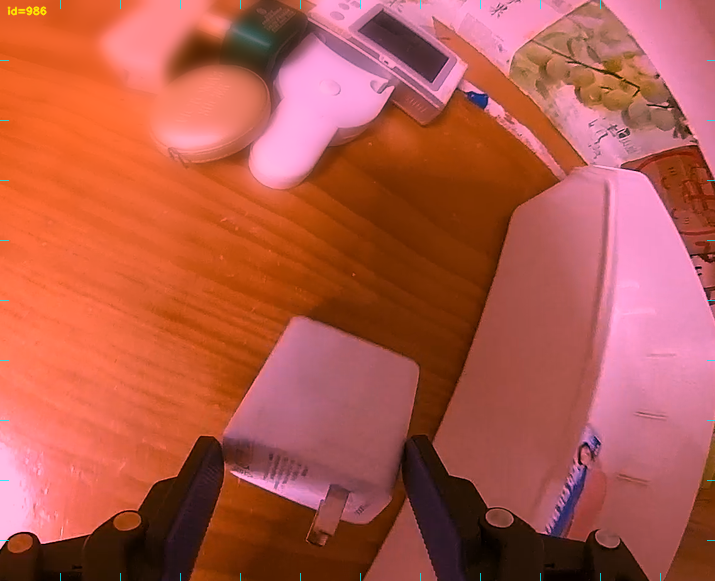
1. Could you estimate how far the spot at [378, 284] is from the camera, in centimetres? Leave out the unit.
18.6
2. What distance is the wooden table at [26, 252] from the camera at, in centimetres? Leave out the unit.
12.0
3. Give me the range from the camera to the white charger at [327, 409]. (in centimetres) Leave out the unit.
11.3
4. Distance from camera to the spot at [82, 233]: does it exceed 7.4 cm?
yep
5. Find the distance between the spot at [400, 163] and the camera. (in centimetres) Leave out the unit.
20.3
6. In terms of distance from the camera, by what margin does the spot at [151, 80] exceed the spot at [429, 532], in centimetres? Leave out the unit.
5.9
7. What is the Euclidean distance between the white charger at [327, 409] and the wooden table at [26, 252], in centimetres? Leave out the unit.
14.3
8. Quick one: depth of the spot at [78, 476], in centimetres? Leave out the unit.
11.6
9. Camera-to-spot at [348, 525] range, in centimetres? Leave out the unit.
16.3
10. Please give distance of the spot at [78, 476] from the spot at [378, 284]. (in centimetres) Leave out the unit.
16.4
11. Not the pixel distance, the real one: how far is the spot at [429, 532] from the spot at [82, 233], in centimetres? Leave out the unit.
16.9
